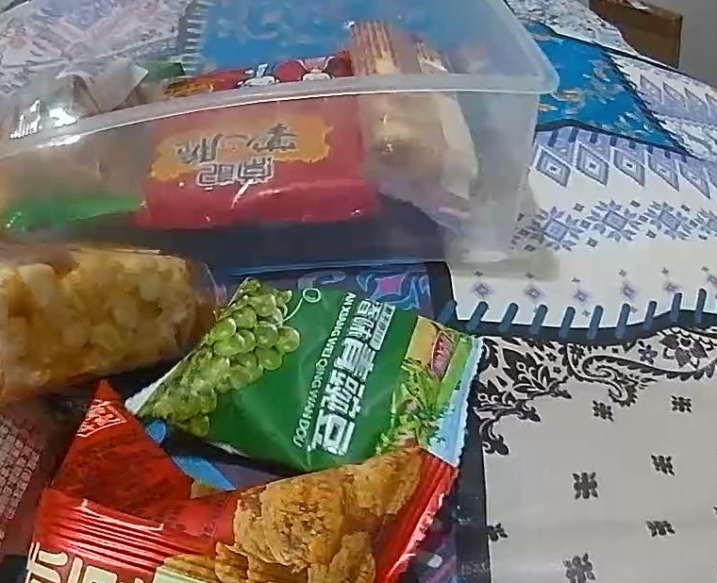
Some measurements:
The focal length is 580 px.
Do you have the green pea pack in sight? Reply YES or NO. YES
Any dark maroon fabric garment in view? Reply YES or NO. NO
